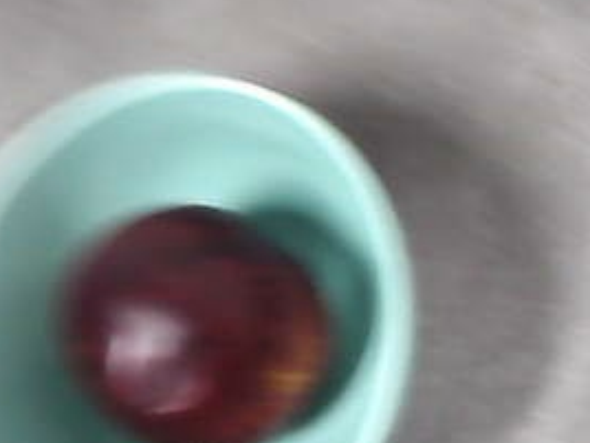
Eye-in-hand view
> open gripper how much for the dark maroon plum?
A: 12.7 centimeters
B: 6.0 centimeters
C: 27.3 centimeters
B
